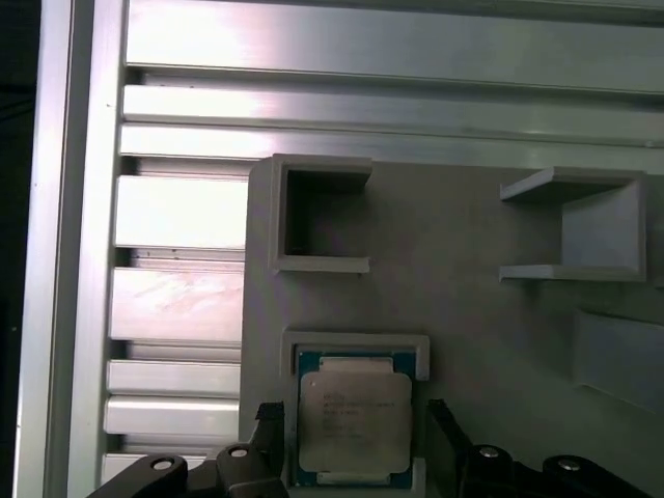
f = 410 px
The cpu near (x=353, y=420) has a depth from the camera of 15.7 cm.
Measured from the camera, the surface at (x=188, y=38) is 18.2 cm away.
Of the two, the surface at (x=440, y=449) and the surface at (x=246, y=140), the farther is the surface at (x=246, y=140).
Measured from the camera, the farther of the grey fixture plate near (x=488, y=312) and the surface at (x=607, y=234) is the grey fixture plate near (x=488, y=312).
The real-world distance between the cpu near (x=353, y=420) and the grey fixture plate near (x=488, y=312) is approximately 7.2 cm.
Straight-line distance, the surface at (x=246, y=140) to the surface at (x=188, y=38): 5.3 cm.
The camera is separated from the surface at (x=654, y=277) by 17.7 cm.
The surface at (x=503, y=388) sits 17.4 cm from the camera.
